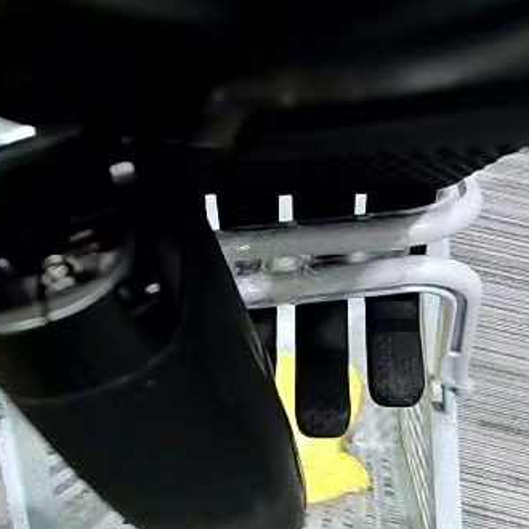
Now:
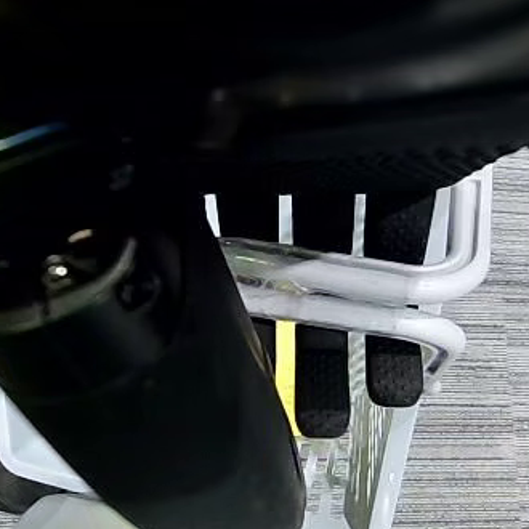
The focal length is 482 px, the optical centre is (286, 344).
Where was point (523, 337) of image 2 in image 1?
out of view
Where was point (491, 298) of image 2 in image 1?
out of view
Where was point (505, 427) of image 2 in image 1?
out of view
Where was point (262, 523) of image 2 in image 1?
on the gripper
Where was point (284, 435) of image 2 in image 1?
on the gripper
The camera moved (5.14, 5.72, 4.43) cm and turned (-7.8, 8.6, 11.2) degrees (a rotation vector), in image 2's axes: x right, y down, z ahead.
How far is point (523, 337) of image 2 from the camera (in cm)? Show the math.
Same point in image 1: out of view, so can't triangulate
Depth by eye ≈ 63.8 cm
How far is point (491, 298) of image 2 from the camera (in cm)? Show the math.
Same point in image 1: out of view, so can't triangulate
Depth by eye ≈ 64.0 cm
